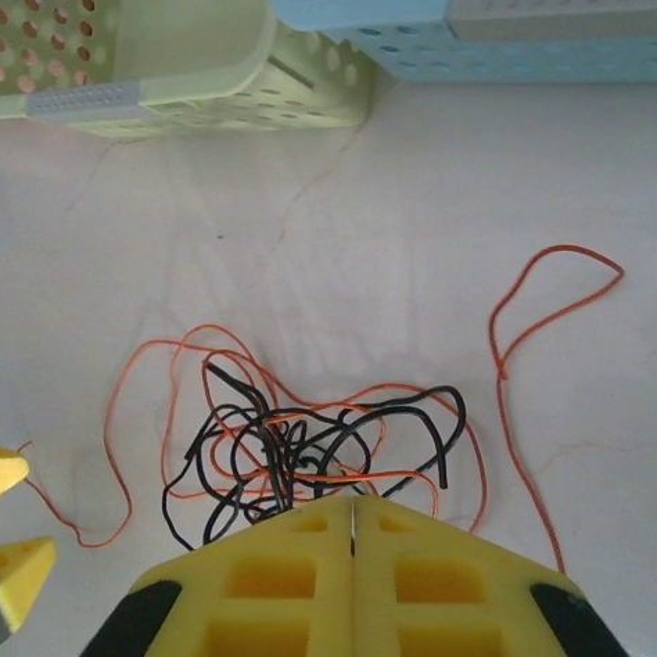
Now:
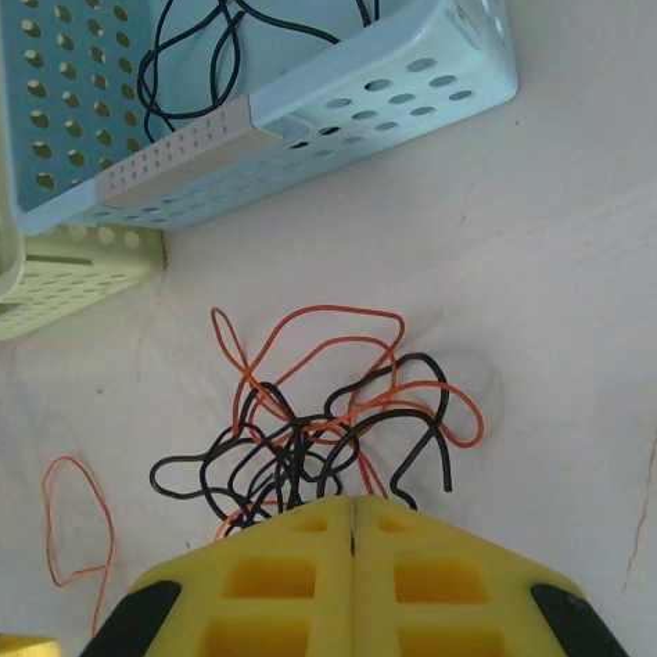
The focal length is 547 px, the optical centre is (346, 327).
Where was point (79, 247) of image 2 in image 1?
[310, 64]
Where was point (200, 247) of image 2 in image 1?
[424, 113]
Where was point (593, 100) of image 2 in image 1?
out of view
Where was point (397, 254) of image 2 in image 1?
out of view
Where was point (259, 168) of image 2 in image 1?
[621, 49]
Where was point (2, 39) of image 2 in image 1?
out of view
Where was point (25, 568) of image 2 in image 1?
[61, 392]
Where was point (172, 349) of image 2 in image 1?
[341, 221]
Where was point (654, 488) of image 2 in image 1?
out of view
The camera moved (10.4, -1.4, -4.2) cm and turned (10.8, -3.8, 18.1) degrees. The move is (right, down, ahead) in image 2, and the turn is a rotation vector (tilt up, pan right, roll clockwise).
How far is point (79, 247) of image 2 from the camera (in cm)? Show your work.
Same point in image 1: (310, 64)
Lens distortion: small
Corrected for the turn = (310, 64) rotated by (-10.8, 3.8, -18.1) degrees = (288, 198)
Disparity in x = 288 − 79 = 209 px
Pixels from centre = 288 − 346 = -58 px
Depth = (focal length × move right − pixels from centre × move ahead) / disparity = (547 × 10.4 − (-58) × (-4.2)) / 209 = (5688.8 − 243.6) / 209 = 5445.2 / 209 = 26.1 cm
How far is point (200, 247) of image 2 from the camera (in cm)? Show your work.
Same point in image 1: (424, 113)
Lens distortion: small
Corrected for the turn = (424, 113) rotated by (-10.8, 3.8, -18.1) degrees = (404, 204)
Disparity in x = 404 − 200 = 204 px
Pixels from centre = 404 − 346 = 58 px
Depth = (focal length × move right − pixels from centre × move ahead) / disparity = (547 × 10.4 − 58 × (-4.2)) / 204 = (5688.8 − (-243.6)) / 204 = 5932.4 / 204 = 29.1 cm
